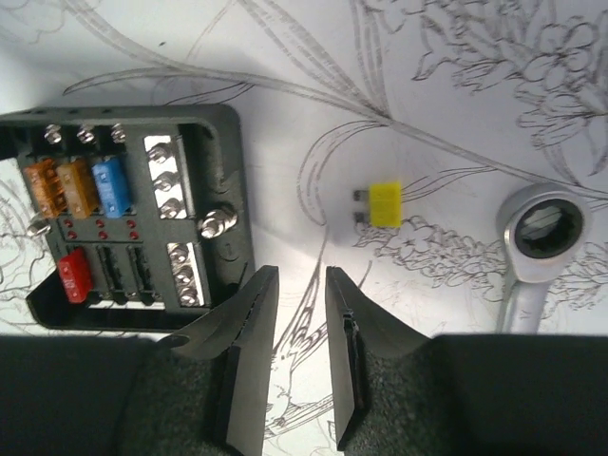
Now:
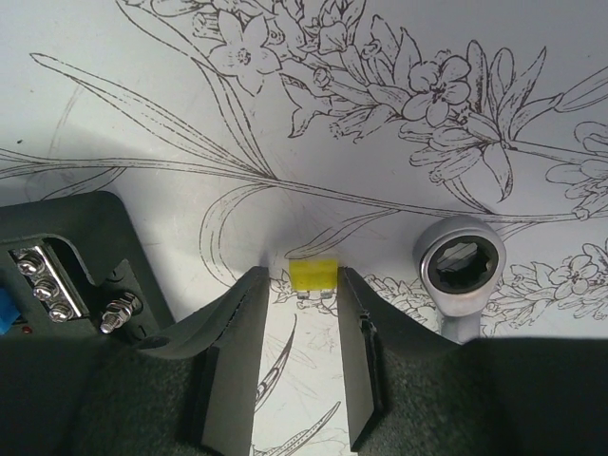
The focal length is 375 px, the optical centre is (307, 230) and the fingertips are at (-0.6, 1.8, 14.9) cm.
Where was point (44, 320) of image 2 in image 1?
[151, 216]
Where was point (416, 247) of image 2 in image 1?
[502, 210]
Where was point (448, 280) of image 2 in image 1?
[529, 244]
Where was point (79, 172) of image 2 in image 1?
[208, 82]
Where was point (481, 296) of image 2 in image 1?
[557, 265]
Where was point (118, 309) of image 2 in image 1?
[219, 218]
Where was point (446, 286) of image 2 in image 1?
[526, 248]
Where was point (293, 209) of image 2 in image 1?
[397, 152]
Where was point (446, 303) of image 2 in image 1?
[523, 267]
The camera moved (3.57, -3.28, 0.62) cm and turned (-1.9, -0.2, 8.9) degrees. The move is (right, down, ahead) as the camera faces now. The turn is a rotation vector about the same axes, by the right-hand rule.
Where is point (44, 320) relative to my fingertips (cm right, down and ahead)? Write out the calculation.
Match in image 1: (151, 216)
Lens distortion: small
Corrected for the turn = (151, 216) rotated by (1.9, 0.2, -8.9) degrees = (151, 228)
Parallax in x = 151 − 44 = 107 px
Pixels from centre = 151 − 307 = -156 px
Depth = (focal length × move right − pixels from centre × move ahead) ÷ parallax = (375 × 3.57 − (-156) × 0.62) ÷ 107 = (1338.75 − (-96.72)) ÷ 107 = 1435.47 ÷ 107 = 13.4 cm
Right of the camera = (x − centre x) × depth ÷ focal length = (44 − 307) × 13.4 ÷ 375 = -9.4 cm
Down from the camera = (y − centre y) × depth ÷ focal length = (320 − 230) × 13.4 ÷ 375 = 3.2 cm
From the fingertips = (right, down, depth) − fingertips = (-9.4, 3.2, 13.4) − (-0.6, 1.8, 14.9) = (-8.8, 1.4, -1.5) cm
Between the fingers? no
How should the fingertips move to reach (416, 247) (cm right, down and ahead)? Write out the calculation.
Match in image 1: (502, 210)
Lens distortion: small
Corrected for the turn = (502, 210) rotated by (1.9, 0.2, -8.9) degrees = (498, 167)
Parallax in x = 498 − 416 = 82 px
Pixels from centre = 498 − 307 = 191 px
Depth = (focal length × move right − pixels from centre × move ahead) ÷ parallax = (375 × 3.57 − 191 × 0.62) ÷ 82 = (1338.75 − 118.42) ÷ 82 = 1220.33 ÷ 82 = 14.9 cm
Right of the camera = (x − centre x) × depth ÷ focal length = (416 − 307) × 14.9 ÷ 375 = 4.3 cm
Down from the camera = (y − centre y) × depth ÷ focal length = (247 − 230) × 14.9 ÷ 375 = 0.7 cm
From the fingertips = (right, down, depth) − fingertips = (4.3, 0.7, 14.9) − (-0.6, 1.8, 14.9) = (4.9, -1.1, 0.0) cm
Between the fingers? maybe
